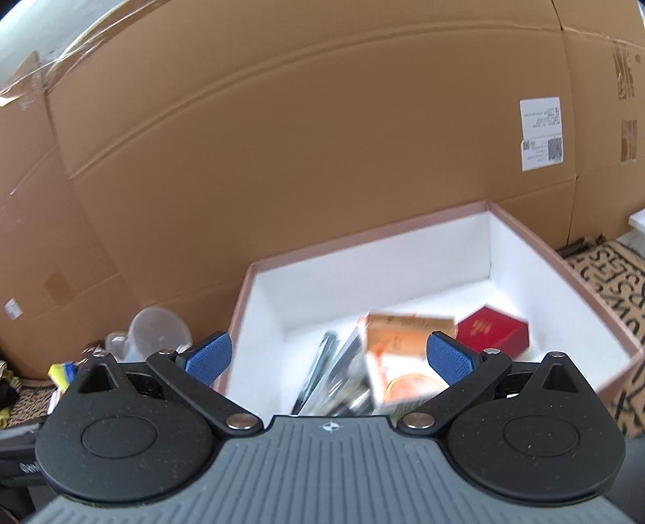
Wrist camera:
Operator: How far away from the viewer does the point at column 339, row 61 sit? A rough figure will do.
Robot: About 24 cm from the camera.
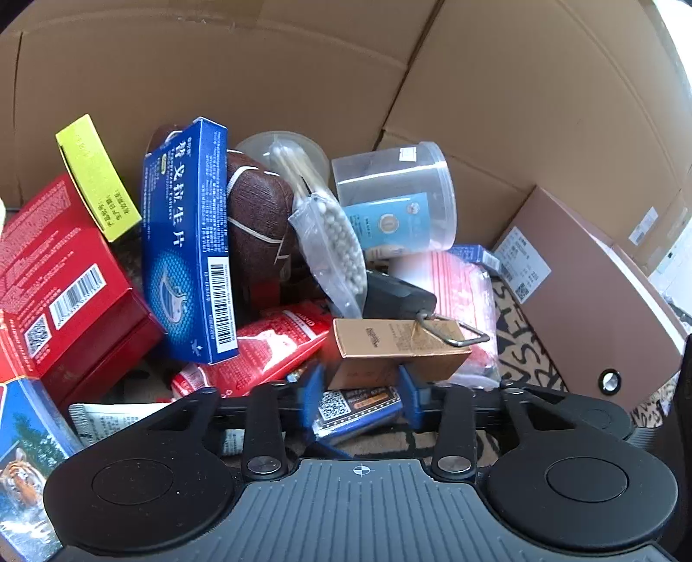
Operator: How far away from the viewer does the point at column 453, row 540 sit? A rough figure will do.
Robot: About 4 cm from the camera.
